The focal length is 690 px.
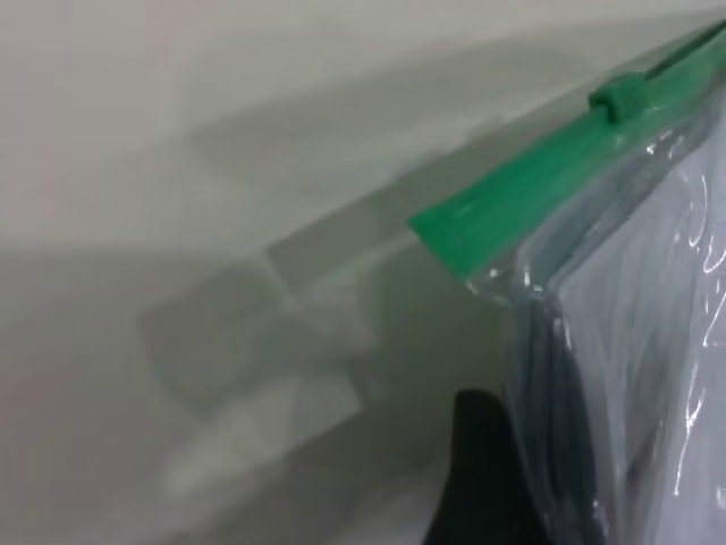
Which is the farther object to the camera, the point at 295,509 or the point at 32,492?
the point at 295,509

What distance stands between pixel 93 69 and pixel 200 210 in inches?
1.16

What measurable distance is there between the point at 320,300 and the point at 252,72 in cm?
4.6

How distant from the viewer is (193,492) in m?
0.12

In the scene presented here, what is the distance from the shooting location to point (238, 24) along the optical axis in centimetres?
13.5

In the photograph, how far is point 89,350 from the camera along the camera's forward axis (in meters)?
0.11

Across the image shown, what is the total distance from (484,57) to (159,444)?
113 millimetres

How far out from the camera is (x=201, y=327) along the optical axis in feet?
0.41

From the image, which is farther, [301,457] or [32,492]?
[301,457]

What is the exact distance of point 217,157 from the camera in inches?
5.11

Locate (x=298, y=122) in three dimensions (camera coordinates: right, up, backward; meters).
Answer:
(-0.014, 0.032, -0.140)

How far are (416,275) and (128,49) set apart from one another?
0.07 metres

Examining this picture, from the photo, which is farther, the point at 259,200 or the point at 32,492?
the point at 259,200

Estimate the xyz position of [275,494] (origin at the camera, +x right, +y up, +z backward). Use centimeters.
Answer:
(-1.7, -3.9, -12.7)

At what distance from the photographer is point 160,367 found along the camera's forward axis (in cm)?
11.9

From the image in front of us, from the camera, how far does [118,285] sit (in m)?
0.12

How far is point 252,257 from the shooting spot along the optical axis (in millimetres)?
130

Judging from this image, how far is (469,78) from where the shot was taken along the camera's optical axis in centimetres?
16.3

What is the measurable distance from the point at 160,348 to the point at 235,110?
0.05 m

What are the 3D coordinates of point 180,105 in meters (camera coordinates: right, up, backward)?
(-0.035, 0.032, -0.127)

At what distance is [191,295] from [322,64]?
0.184 feet
